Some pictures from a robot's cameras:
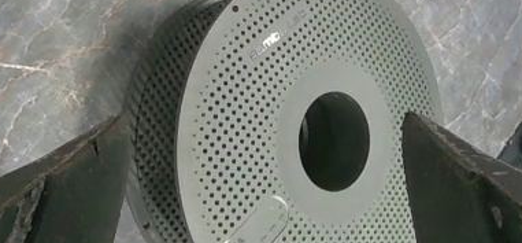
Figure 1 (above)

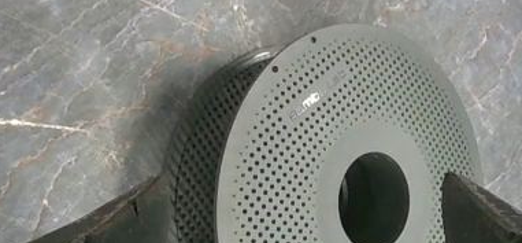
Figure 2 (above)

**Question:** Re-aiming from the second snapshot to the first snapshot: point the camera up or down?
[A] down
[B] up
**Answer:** [A]

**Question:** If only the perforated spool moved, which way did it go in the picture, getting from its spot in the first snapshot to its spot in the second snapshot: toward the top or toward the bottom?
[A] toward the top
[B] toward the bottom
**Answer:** [B]

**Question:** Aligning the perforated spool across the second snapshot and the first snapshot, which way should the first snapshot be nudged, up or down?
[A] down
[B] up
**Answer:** [A]

